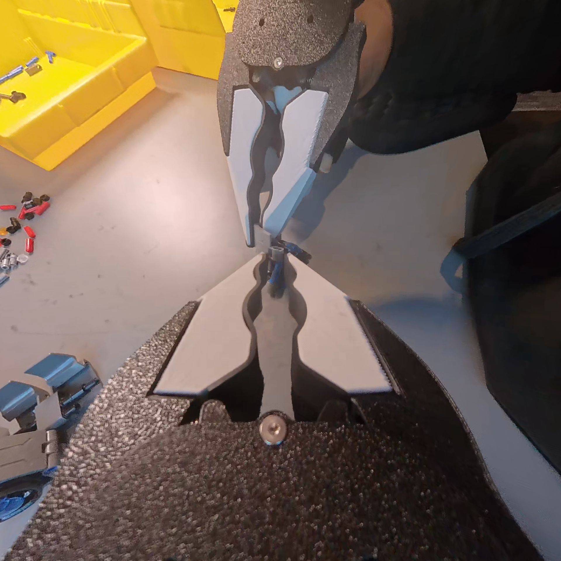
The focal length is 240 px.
How far is the bins at pixel [91, 91] from me, looking through this camera? (Unit: centimeters) A rough figure will do. Spell it out.
Twenty-six centimetres.
Pick the nearer of the counter at pixel [136, 273] and pixel [241, 166].
Pixel [241, 166].
camera to pixel [507, 11] distance pls
(Unit: centimeters) A rough figure will do. Spell it out.
Eighteen centimetres.
What's the 3D distance the bins at pixel [91, 91] to the counter at pixel [136, 273]? (Unit: centimeters) A rough figure will do. Spell it out.
Twenty-three centimetres.
I want to know how far pixel [169, 317] is from the camera. (Unit: centimeters) A rough figure will do. Spell it out.
Nineteen centimetres.
What is the depth value of pixel [181, 146]? (Unit: centimeters) A rough figure will do. Spell it out.
Twenty-eight centimetres.
how about pixel [391, 517], is it farther than 9 centimetres from the camera
Nope.
How far from the camera would you say pixel [434, 56] is? (Unit: centimeters) A rough figure will do. Spell it out.
Twenty centimetres.
